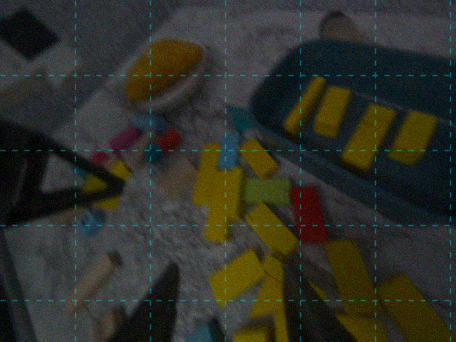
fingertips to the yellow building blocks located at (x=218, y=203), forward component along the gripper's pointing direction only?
approx. 14.8 cm
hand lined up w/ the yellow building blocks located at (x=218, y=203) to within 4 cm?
no
